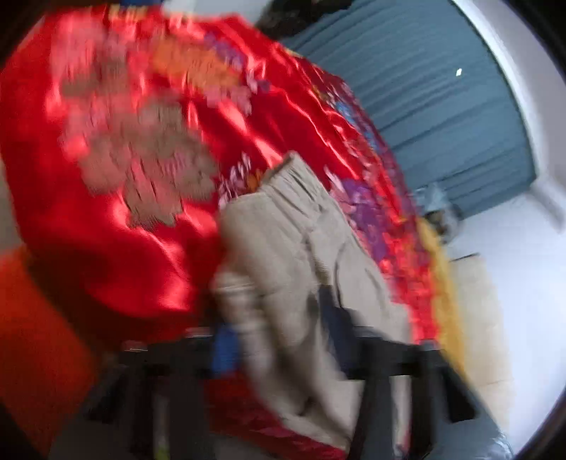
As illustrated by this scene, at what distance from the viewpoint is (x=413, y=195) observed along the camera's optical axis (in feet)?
6.900

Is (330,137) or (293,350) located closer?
(293,350)

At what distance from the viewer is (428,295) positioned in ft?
2.436

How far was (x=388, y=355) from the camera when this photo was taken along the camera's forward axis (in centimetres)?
6.2

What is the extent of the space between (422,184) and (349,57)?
5.107ft

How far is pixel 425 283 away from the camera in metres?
0.752

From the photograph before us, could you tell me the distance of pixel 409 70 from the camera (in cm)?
132.0

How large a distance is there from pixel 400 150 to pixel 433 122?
1.645ft

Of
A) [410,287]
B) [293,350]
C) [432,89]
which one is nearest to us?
[293,350]

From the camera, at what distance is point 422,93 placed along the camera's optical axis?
141.0 cm

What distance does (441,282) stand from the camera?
1065 mm

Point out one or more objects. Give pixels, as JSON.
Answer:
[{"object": "pants", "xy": [301, 247]}]

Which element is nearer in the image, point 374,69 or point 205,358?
point 205,358

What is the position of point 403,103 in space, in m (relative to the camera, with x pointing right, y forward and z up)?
(1.182, 1.562, 1.260)

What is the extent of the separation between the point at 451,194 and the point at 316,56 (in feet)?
7.161

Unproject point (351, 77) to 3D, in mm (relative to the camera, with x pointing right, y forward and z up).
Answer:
(679, 1596, 1498)

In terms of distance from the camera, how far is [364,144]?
18.60 inches

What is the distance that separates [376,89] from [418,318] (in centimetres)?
200.6
